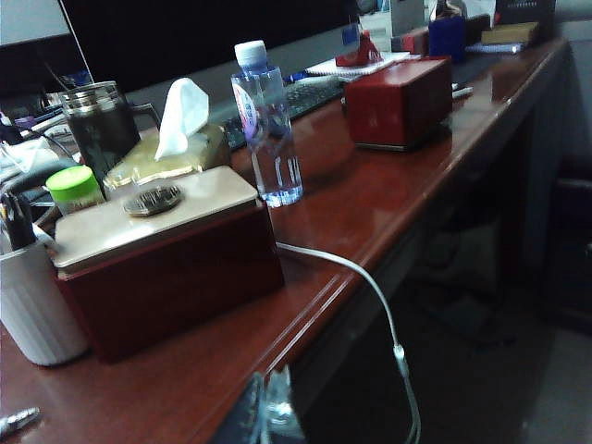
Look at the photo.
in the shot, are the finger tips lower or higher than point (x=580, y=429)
higher
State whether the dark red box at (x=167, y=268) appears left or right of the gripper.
left
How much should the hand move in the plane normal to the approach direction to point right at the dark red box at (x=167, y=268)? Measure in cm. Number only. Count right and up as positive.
-9.5, -11.5
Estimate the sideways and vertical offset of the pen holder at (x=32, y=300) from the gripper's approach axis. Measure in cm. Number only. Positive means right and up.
-18.7, -12.5
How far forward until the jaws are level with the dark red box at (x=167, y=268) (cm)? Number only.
18.7
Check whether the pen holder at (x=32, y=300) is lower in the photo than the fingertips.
no
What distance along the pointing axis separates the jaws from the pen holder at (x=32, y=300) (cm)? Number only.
16.3
